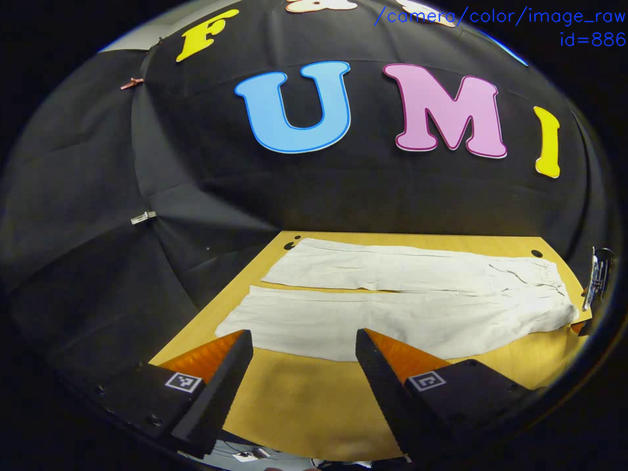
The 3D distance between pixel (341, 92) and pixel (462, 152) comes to 14 inches.
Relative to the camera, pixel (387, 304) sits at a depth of 16 inches.
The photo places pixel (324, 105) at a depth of 18 inches.
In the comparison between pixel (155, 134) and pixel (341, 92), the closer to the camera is pixel (341, 92).
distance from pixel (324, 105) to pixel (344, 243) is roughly 18 inches
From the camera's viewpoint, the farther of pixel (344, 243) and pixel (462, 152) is pixel (344, 243).
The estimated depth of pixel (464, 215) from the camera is 21 inches.
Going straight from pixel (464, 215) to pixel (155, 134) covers 45 inches.
